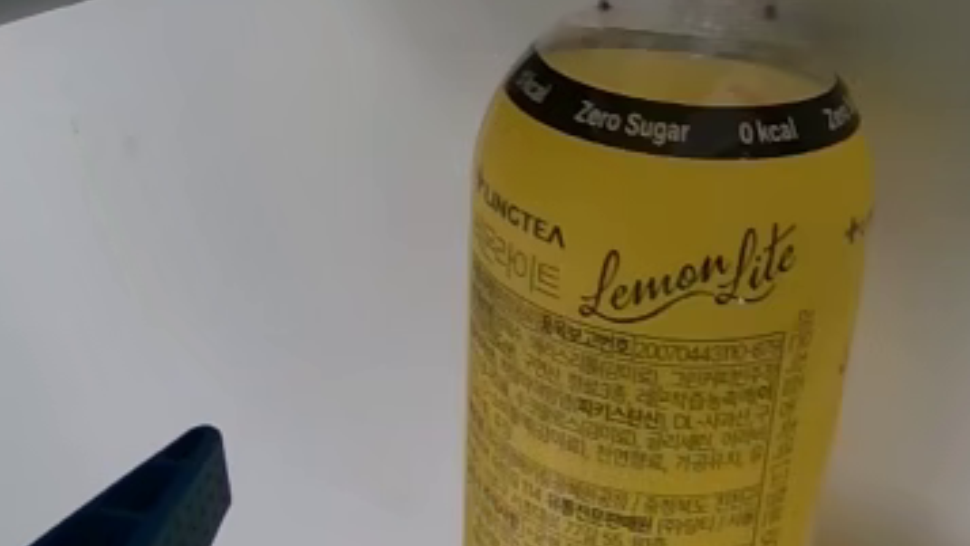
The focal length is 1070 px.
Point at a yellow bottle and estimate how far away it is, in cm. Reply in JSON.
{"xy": [667, 240], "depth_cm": 14.2}
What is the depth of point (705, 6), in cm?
15.1
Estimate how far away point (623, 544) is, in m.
0.158
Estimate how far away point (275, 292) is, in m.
0.282
